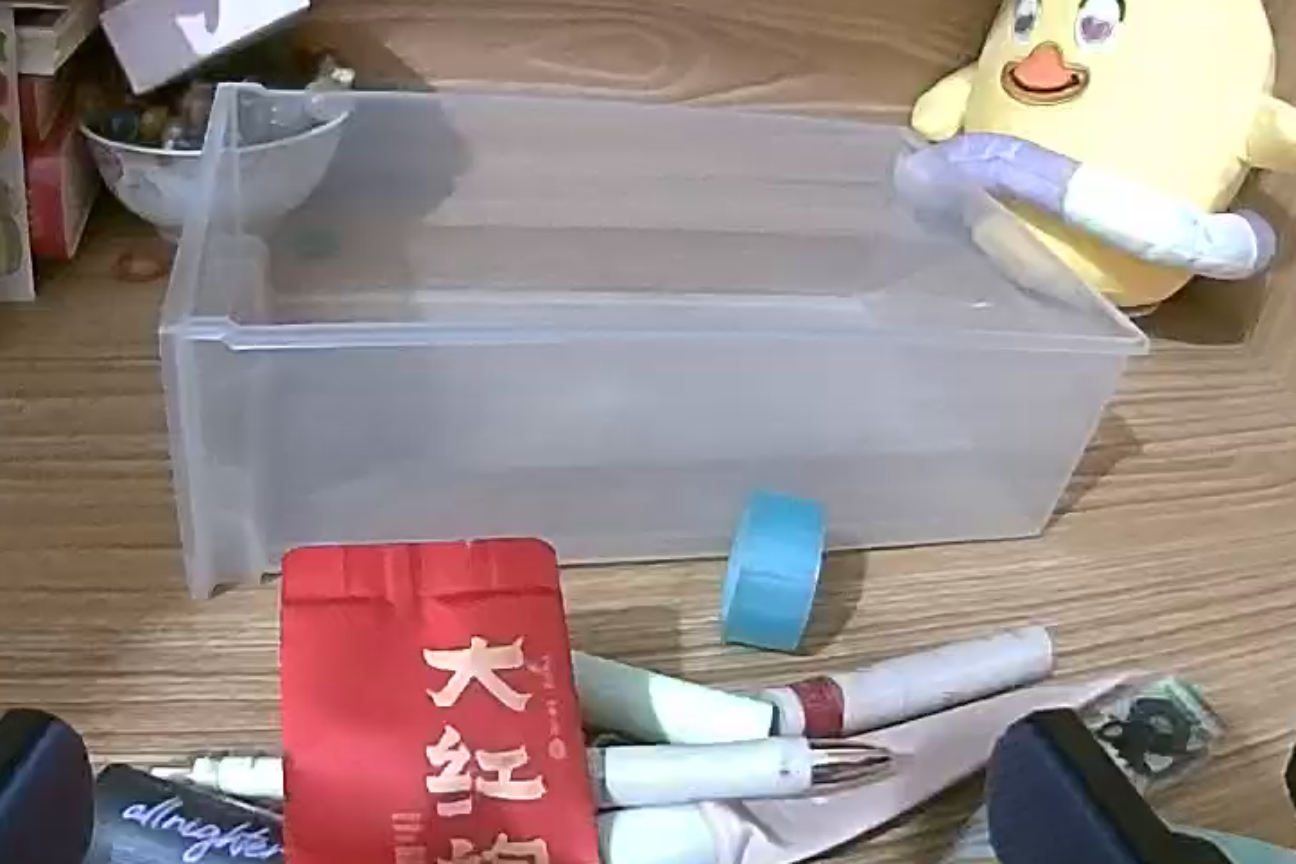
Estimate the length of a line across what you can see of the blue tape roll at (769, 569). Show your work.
Physical span ~ 4.0 cm
Opposite edges: (754, 649), (793, 495)
Apparent span = sqrt((793 - 754)**2 + (649 - 495)**2) = 159 px
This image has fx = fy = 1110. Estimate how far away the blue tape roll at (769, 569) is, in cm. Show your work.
Distance = focal length * physical span / apparent span = 1110 * 4.0 / 159 = 27.9 cm
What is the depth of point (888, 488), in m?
0.30
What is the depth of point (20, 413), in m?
0.33
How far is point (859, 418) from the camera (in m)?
0.28
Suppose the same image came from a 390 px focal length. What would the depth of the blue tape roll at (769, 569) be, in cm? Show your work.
Distance = focal length * physical span / apparent span = 390 * 4.0 / 159 = 9.8 cm
